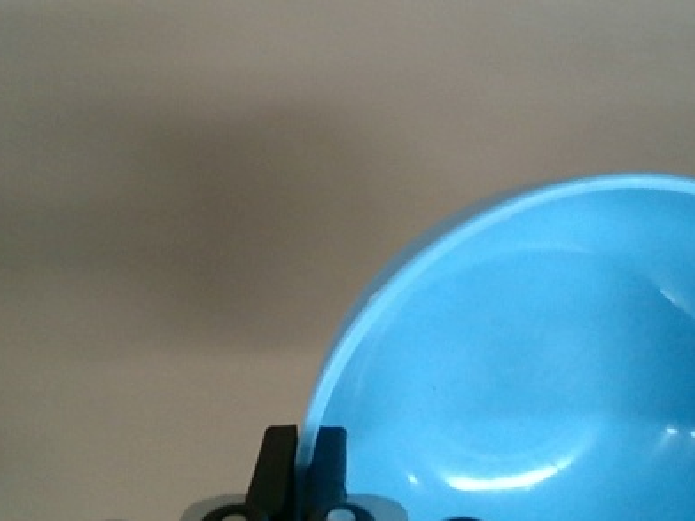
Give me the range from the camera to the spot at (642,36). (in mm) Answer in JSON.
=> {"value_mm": 357}
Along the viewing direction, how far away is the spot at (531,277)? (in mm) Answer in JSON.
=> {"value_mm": 183}
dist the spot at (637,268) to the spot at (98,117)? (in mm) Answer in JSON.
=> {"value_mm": 269}
